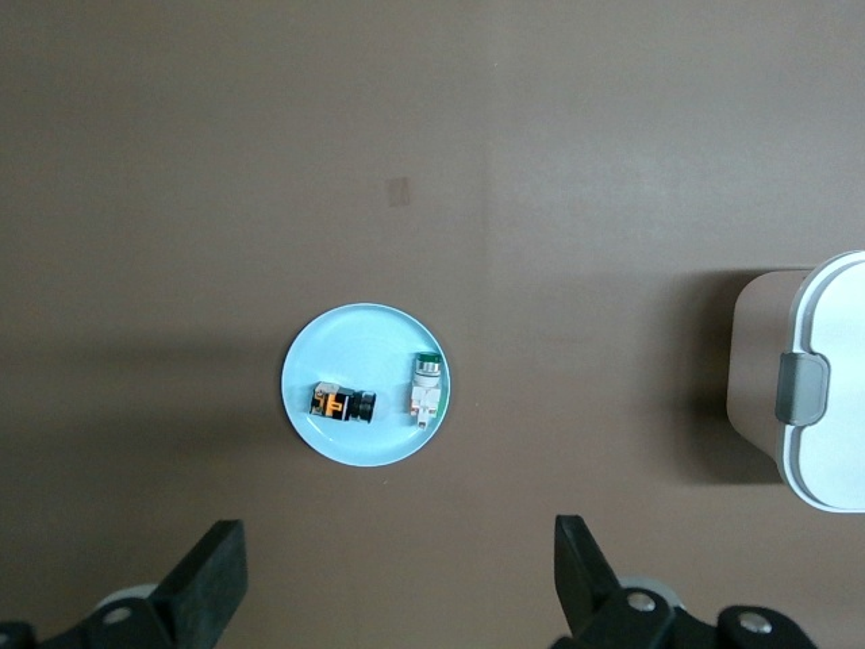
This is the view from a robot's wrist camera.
The width of the light blue plate is 0.186 m.
